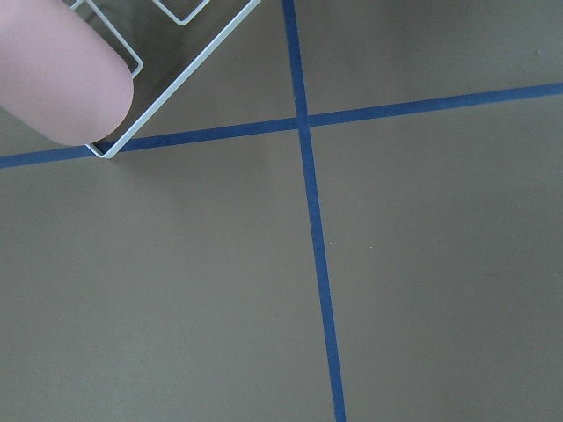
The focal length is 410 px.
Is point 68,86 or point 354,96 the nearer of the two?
point 68,86

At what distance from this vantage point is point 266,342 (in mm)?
363

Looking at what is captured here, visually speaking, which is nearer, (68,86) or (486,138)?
(68,86)

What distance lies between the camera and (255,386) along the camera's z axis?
365 mm

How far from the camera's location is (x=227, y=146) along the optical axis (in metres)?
0.351

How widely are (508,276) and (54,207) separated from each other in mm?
400

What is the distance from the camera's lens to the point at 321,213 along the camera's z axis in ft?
1.164

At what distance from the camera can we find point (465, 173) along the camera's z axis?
35.2 cm

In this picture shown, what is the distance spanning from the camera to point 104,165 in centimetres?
35.2

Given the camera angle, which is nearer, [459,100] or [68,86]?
[68,86]

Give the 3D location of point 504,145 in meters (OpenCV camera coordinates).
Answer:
(0.191, -0.058, 0.350)

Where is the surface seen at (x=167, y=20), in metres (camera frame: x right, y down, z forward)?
(-0.096, -0.162, 0.344)

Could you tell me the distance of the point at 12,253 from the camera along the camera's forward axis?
0.357m

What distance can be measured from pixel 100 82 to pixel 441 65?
0.268m

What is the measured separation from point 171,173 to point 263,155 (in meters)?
0.080

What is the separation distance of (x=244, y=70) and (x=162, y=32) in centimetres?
7.6

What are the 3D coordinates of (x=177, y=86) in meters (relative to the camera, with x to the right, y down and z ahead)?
(-0.088, -0.107, 0.346)

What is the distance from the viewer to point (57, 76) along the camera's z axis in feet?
0.746

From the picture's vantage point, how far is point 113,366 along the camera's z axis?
0.364 m

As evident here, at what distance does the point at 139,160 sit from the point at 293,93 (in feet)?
0.472

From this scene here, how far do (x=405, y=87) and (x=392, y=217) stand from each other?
11.1 centimetres
